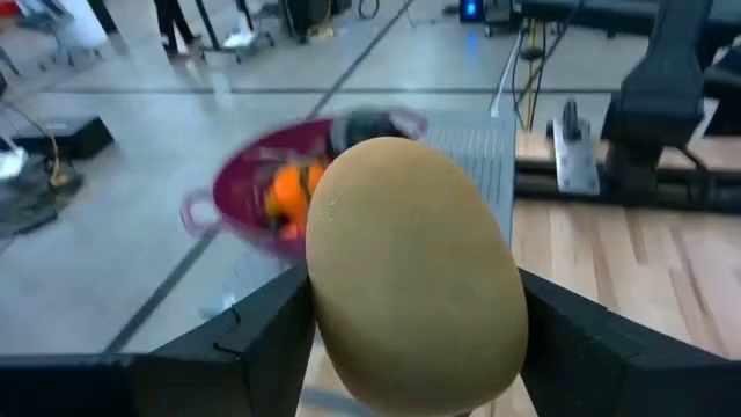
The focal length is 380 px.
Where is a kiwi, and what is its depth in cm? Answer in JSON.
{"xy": [411, 272], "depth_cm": 7.4}
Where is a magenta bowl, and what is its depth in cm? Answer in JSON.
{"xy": [249, 198], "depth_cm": 29.5}
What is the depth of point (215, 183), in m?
0.27
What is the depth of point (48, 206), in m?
2.23
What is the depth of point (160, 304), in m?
1.58
